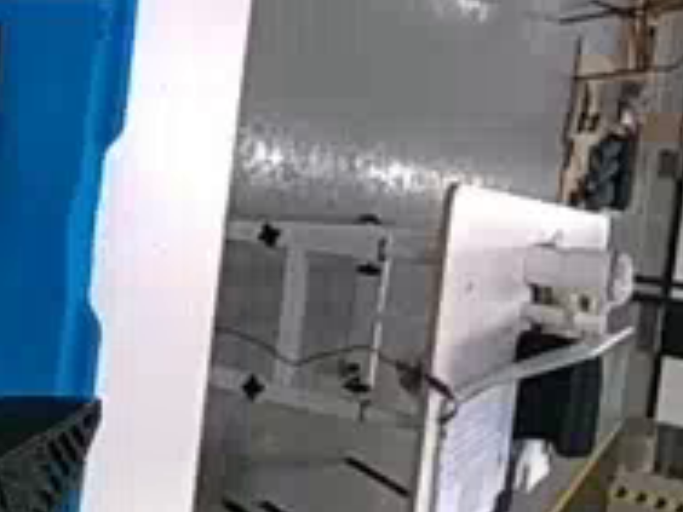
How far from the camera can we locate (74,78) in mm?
348

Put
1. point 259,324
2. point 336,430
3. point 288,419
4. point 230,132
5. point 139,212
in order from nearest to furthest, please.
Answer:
point 139,212 < point 230,132 < point 259,324 < point 288,419 < point 336,430

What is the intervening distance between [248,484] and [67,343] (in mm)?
1802

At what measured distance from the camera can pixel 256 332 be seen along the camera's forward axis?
1978mm

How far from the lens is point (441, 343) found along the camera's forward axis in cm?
115.9

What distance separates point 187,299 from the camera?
538 millimetres

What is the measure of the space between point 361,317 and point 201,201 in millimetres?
1977

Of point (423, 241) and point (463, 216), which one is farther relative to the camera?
point (423, 241)

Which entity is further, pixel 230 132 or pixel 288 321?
pixel 288 321

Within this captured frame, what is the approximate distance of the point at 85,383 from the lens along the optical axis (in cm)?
36.4

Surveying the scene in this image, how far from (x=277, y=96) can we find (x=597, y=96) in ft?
11.050

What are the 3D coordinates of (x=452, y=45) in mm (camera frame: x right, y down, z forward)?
(413, -784, 2857)

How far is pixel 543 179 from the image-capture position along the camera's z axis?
4139mm

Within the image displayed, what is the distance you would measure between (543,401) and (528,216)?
34.7 centimetres

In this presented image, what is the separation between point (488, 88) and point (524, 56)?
480 mm

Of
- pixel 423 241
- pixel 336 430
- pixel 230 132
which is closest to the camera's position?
pixel 230 132

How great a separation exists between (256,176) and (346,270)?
0.527m

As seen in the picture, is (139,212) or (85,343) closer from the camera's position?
(85,343)

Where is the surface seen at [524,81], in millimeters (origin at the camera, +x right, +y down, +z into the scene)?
(875, -832, 3658)

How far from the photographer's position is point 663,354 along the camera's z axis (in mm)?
8169

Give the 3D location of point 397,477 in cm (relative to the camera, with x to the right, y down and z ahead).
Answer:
(21.0, 80.9, 294.0)

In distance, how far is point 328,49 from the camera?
2.129 meters

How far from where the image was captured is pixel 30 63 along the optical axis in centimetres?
35.4
